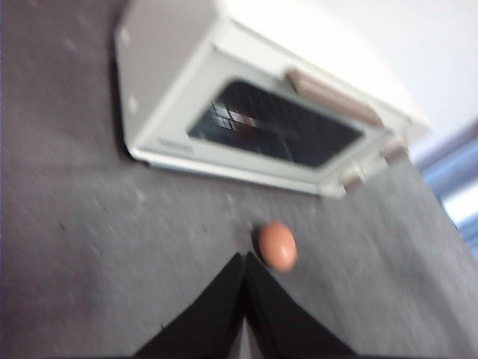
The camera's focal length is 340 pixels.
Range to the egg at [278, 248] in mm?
399 millimetres
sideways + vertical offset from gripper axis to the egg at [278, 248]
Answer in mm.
right 38 millimetres and down 144 millimetres
